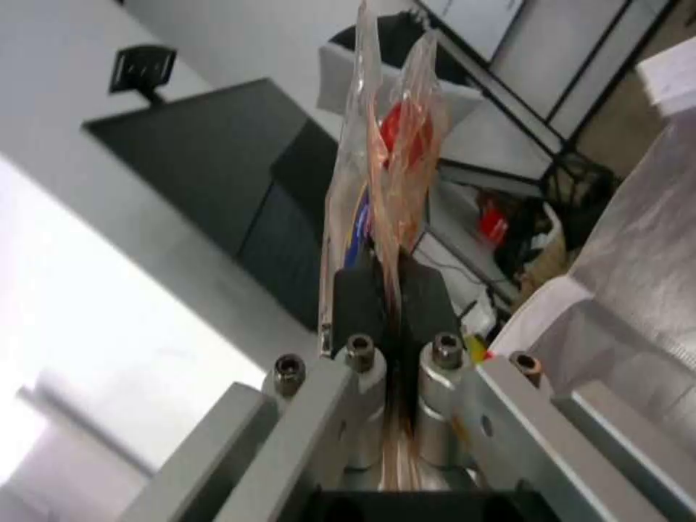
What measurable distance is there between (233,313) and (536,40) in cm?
246.4

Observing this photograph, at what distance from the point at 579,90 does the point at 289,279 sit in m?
2.427

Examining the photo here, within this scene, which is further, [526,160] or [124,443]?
[526,160]

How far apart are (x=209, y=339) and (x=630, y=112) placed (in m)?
2.397

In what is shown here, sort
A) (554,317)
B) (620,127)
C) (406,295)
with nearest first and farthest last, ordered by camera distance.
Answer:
(406,295), (554,317), (620,127)

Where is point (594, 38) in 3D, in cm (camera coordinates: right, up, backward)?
(162.9, 110.0, -231.1)

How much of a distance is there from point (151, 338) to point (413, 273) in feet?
3.309

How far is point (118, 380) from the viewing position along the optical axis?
1.032 m

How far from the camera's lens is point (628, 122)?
1.982 meters

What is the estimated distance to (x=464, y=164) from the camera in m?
2.644

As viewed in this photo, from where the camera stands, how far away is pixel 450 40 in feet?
7.607

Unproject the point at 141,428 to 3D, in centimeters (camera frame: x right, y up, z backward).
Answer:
(-64.7, -39.2, -108.6)

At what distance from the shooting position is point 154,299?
89.4 cm

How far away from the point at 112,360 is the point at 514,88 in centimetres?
264.0

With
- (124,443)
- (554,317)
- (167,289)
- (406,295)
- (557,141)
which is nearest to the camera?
(406,295)

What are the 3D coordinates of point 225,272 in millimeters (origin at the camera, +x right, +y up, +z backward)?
(-359, -28, -1026)

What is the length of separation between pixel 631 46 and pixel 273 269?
2.622 m

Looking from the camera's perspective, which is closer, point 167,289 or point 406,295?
point 406,295

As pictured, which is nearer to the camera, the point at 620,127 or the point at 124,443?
the point at 124,443

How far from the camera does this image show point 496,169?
2650mm

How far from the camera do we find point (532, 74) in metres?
2.450

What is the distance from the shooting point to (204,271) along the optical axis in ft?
3.240

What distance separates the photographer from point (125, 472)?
1165 millimetres
